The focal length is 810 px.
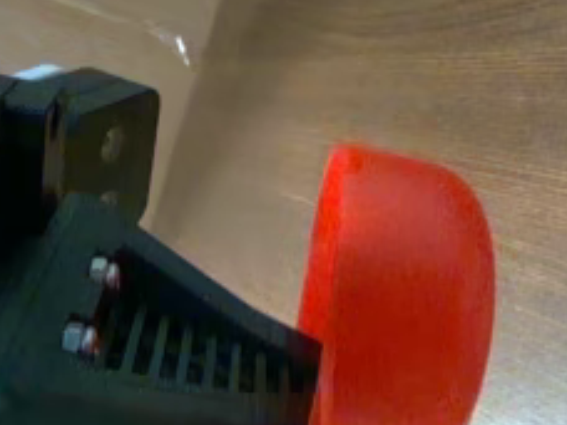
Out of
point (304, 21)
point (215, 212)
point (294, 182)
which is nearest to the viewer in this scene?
point (294, 182)

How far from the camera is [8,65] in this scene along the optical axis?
788 mm

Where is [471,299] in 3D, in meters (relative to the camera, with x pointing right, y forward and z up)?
(0.032, 0.141, -0.015)

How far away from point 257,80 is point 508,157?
35.5cm

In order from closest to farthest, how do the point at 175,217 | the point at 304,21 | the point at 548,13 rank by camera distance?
1. the point at 548,13
2. the point at 304,21
3. the point at 175,217

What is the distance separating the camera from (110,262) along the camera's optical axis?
15.2 centimetres

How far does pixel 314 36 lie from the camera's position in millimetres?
577

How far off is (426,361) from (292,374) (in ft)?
0.09

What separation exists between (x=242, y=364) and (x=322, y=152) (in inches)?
14.29

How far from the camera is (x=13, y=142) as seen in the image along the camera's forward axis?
0.472 ft

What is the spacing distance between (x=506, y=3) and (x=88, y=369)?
0.30 metres

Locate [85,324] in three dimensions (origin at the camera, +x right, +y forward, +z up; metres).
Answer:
(-0.033, 0.136, -0.019)

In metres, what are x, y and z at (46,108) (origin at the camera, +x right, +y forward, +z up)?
(-0.043, 0.144, 0.019)

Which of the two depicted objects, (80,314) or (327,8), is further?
(327,8)

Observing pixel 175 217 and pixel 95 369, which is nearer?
pixel 95 369

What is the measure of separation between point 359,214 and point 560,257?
0.18 meters

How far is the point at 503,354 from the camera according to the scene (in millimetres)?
310

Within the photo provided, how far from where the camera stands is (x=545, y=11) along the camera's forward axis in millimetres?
340

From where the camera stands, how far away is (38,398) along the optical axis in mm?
117

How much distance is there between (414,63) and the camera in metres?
0.43

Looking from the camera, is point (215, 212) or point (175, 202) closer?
point (215, 212)

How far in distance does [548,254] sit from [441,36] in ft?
0.51

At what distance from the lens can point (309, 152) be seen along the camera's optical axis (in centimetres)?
52.7
